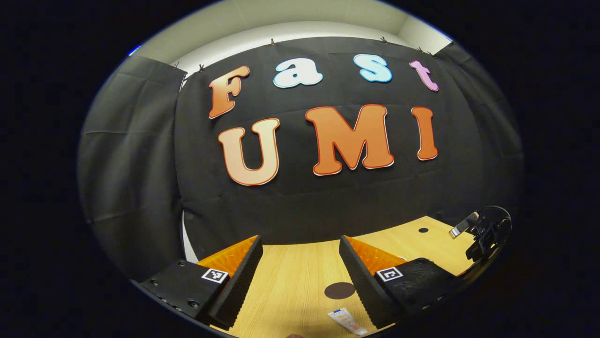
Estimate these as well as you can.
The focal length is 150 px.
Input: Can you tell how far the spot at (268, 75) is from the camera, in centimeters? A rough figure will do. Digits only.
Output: 77
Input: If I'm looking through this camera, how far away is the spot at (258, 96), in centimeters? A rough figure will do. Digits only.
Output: 79
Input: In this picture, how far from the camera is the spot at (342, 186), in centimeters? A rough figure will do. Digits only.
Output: 79
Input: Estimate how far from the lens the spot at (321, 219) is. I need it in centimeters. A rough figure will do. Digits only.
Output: 82
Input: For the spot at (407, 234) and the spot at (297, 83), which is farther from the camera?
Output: spot at (297, 83)
